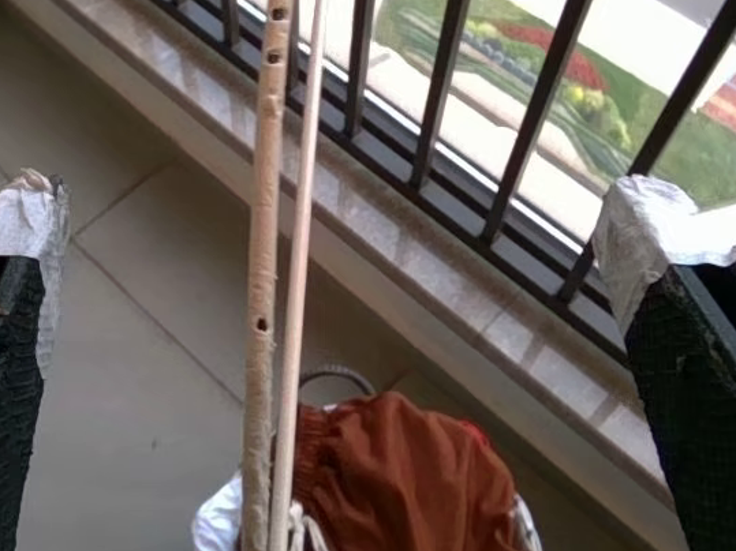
Query: What distance is the point at (96, 450) from the camera at in centimeters?
Result: 137.8
Query: please estimate depth for the point at (537, 371)
[centimeters]
Result: 116.7
Query: Say whether the point at (675, 105) sits closer to the lens than the point at (593, 453) does. (yes/no)
Result: yes
Query: Am I right that the point at (30, 12) is closer to the camera than the point at (485, 318), or not? (yes/no)
Result: no
Query: So how far away from us is the point at (499, 32) in this picture in centimeters?
Result: 95.0
